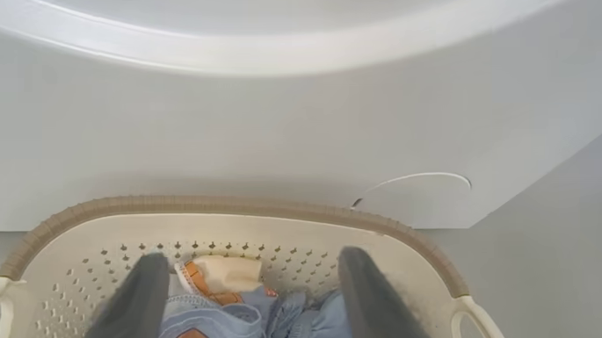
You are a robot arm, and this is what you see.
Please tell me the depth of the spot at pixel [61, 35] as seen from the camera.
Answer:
0.192 metres.
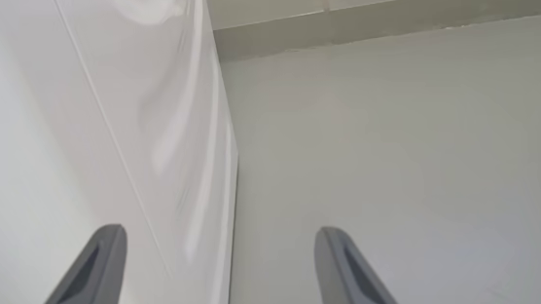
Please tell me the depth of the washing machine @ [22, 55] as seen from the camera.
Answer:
0.163 metres.
